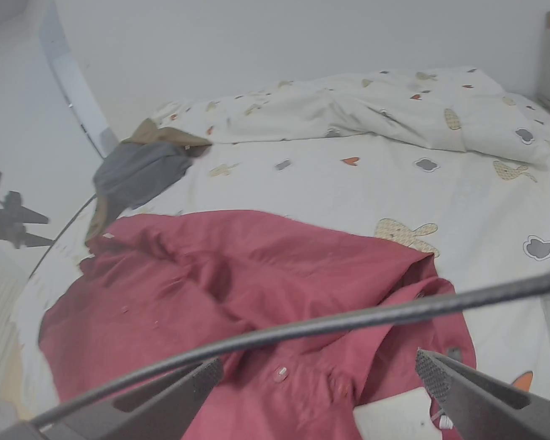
How far from the camera would you say pixel (312, 95) is, in inches? Just the number.
20.4
How far from the camera would you say pixel (343, 253) is, in inches? Just the number.
8.3
How far from the camera would you say pixel (320, 235) is, in inches? Just the number.
9.3
How far from the camera would you say pixel (274, 105) is, in inches? Just the number.
24.1
How far from the camera would you say pixel (335, 278) is, in inches? Just the number.
7.5
How far from the camera would you say pixel (274, 396) is, in inches? Just the number.
5.6
What's the depth of pixel (152, 94) in this frame, in inches? Just the number.
53.9
